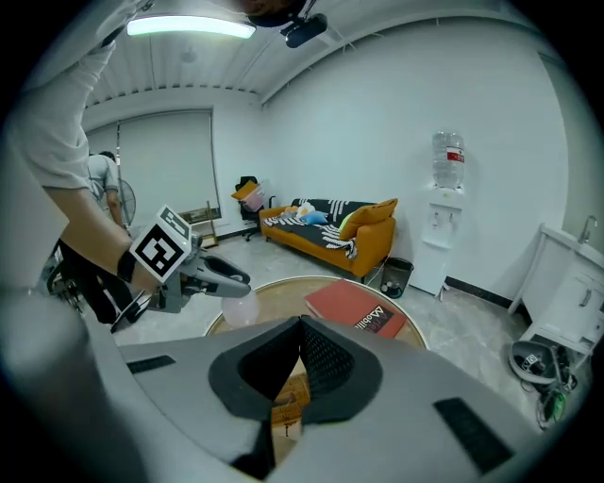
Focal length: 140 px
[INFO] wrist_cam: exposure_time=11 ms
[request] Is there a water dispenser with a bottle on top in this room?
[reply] Yes, a white water dispenser with a clear bottle on top stands by the wall.
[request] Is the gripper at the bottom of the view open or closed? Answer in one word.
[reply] Closed
[request] Where along the depth axis is point (293, 110), counting from the camera?
[reply] The estimated depth of point (293, 110) from the camera is 5.9 feet.
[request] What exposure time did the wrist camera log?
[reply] The wrist camera logged an exposure time of 11 ms.
[request] Which is more close to camera, point (336, 172) or the container at pixel (237, 308)?
[reply] Comparing point (336, 172) with the container at pixel (237, 308), the nearer to the camera is the container at pixel (237, 308).
[request] Which would the camera see as farther away: point (332, 204) or point (433, 233)?
[reply] Of point (332, 204) and point (433, 233), the one with the larger depth is point (332, 204).
[request] Compute the depth of point (335, 156) in camera coordinates.
[reply] Point (335, 156) lies at roughly 5.3 feet from the camera.
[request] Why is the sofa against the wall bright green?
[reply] The sofa isn't green; it is orange.
